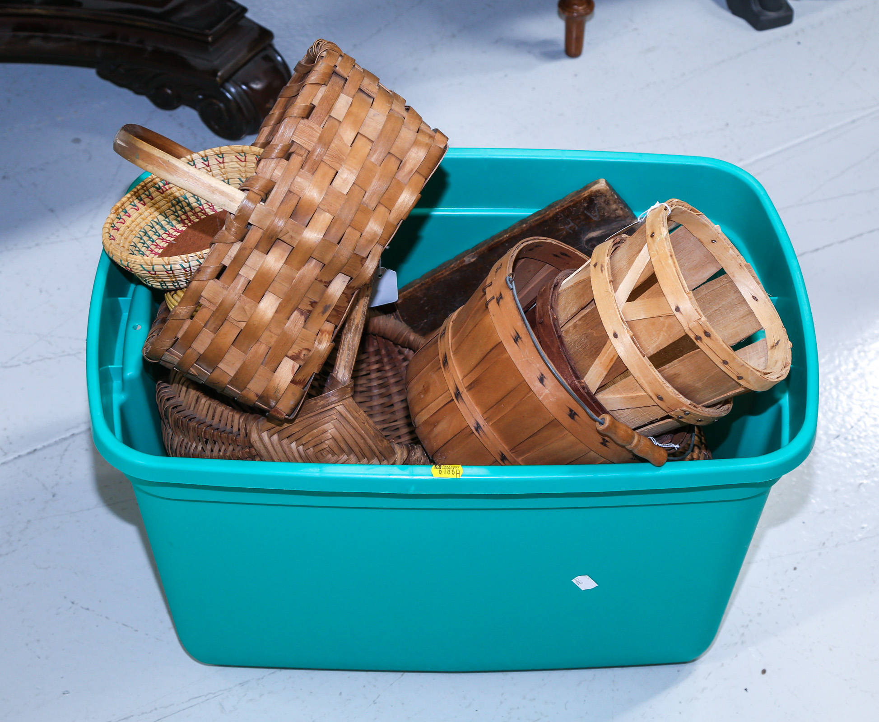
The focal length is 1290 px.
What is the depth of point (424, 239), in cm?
137.3
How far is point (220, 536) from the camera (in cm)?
107.3
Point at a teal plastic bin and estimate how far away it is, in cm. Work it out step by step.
Pixel: (477, 523)
Edge pixels: (155, 559), (815, 396)
Size in the image = √((815 - 155)² + (559 - 396)²) = 680 px
Actual size ≈ 59.3 cm
Distance = focal length · actual size / size in the image = 1290 · 59.3 / 680 = 112.5 cm
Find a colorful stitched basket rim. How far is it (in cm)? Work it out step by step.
Pixel: (169, 218)
Edge pixels: (122, 267), (238, 146)
Size in the image = √((238 - 122)² + (267 - 146)²) = 168 px
Actual size ≈ 15.9 cm
Distance = focal length · actual size / size in the image = 1290 · 15.9 / 168 = 122.1 cm
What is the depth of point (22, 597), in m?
1.326
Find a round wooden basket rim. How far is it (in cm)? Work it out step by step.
Pixel: (522, 358)
Edge pixels: (496, 265), (605, 460)
Size in the image = √((605 - 496)² + (460 - 265)²) = 223 px
Actual size ≈ 18.1 cm
Distance = focal length · actual size / size in the image = 1290 · 18.1 / 223 = 104.7 cm
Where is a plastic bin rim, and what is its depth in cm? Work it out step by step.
Pixel: (476, 474)
Edge pixels: (107, 459), (814, 374)
Size in the image = √((814 - 107)² + (459 - 374)²) = 712 px
Actual size ≈ 55.5 cm
Distance = focal length · actual size / size in the image = 1290 · 55.5 / 712 = 100.6 cm
